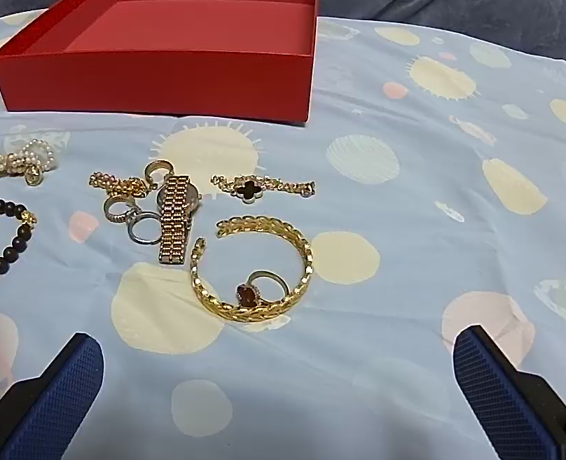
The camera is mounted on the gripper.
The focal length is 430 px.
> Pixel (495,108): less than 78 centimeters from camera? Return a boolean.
true
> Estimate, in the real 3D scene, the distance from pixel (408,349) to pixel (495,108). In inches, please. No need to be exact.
The distance separating pixel (408,349) and pixel (495,108) is roughly 10 inches.
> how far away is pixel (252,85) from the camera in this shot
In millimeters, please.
In camera coordinates, pixel (252,85) has a depth of 258 millimeters.
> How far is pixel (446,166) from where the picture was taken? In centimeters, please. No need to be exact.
The camera is separated from pixel (446,166) by 26 centimeters.
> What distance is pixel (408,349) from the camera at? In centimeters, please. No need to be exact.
Pixel (408,349) lies at roughly 18 centimeters from the camera.
